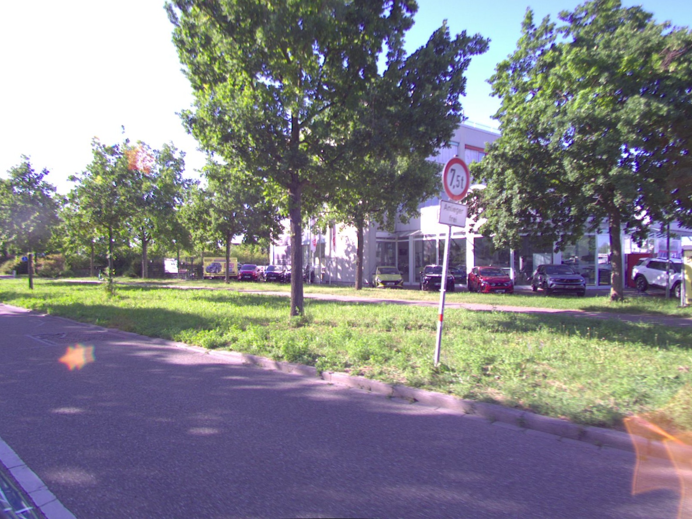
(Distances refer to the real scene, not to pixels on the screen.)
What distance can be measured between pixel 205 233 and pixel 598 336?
26.7 metres

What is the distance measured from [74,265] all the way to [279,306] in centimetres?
5796

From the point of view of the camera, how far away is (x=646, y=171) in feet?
45.5

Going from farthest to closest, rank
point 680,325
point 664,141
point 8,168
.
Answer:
point 8,168, point 664,141, point 680,325

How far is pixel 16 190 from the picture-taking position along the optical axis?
26.0 m

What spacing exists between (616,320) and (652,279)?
525 inches

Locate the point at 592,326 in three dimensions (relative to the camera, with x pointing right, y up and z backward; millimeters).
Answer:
(5768, -1533, -10312)

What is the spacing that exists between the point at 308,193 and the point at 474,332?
5864mm

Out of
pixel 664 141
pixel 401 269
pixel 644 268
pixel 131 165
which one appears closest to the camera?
pixel 664 141

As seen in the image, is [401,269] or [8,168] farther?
[401,269]

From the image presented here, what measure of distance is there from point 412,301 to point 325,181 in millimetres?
8586

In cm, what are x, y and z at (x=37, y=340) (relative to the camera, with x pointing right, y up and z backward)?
(-664, -170, -907)

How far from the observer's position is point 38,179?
2557cm

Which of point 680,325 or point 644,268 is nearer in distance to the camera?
point 680,325

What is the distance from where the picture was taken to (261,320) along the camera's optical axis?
1111 cm

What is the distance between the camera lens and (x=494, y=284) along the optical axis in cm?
2253

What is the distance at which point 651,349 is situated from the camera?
7631 mm

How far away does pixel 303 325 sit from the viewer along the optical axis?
1033cm

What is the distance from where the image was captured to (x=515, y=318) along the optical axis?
11.9 metres

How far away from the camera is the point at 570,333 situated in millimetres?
9565

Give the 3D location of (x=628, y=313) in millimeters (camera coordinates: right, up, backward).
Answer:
(8651, -1601, -13541)

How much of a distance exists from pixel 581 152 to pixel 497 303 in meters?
5.78
